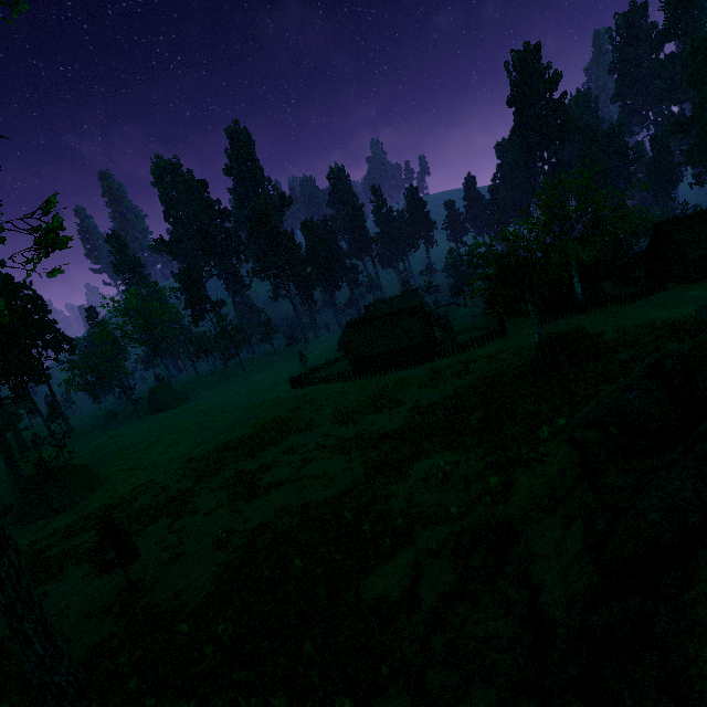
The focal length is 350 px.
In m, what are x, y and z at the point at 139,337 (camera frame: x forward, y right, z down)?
(71.25, -43.08, -3.23)

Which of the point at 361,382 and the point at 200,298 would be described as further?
the point at 200,298

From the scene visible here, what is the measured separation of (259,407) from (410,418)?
2251cm

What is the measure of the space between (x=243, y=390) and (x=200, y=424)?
1750 centimetres

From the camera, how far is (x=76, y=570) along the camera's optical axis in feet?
65.1

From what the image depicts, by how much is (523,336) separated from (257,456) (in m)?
31.0

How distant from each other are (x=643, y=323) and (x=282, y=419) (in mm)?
35009

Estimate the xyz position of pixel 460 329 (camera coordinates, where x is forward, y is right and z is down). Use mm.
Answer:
(62031, 18706, -4168)

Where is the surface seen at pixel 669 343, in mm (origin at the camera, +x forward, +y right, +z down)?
(17891, 16018, -531)

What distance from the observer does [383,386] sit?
124 feet

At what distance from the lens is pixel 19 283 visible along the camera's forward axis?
63094 mm

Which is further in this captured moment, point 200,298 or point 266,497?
point 200,298

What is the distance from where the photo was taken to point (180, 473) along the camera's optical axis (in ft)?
101

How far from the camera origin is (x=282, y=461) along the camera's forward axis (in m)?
26.5

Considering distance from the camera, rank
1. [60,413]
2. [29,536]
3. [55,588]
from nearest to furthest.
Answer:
[55,588] → [29,536] → [60,413]

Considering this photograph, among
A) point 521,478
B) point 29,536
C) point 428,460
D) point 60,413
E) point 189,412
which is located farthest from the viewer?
point 60,413

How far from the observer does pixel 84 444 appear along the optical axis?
197 ft

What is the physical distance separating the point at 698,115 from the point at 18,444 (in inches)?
5637

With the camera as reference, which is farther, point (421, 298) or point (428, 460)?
point (421, 298)

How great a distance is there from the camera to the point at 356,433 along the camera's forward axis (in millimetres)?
28016

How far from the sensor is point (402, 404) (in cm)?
3164

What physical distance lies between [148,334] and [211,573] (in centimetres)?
6812

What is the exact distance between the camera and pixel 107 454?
153ft
